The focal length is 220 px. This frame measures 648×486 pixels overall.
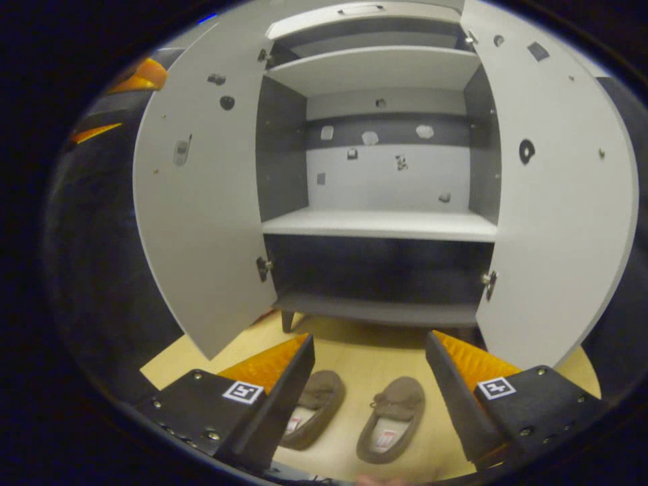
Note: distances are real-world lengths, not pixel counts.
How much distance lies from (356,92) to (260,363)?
0.739m

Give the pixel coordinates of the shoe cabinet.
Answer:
(380, 223)

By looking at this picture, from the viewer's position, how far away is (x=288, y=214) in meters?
0.581

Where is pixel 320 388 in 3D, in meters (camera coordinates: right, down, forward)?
(-0.021, 0.275, 0.288)

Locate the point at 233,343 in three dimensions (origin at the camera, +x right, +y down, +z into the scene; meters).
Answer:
(-0.257, 0.297, 0.491)

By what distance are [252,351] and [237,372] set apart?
459 mm

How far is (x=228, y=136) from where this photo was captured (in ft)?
1.114

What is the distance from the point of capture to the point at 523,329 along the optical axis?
0.518ft

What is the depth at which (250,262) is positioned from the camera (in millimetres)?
428

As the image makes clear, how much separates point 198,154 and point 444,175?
23.32 inches

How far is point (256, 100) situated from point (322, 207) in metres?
0.413

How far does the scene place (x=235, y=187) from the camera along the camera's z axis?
382mm

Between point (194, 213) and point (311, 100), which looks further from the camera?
point (311, 100)

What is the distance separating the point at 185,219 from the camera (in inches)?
11.28

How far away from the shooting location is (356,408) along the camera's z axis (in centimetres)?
28.7

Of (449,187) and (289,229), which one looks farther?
(449,187)

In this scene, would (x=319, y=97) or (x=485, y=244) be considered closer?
(x=485, y=244)

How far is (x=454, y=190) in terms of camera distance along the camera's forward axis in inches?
20.25
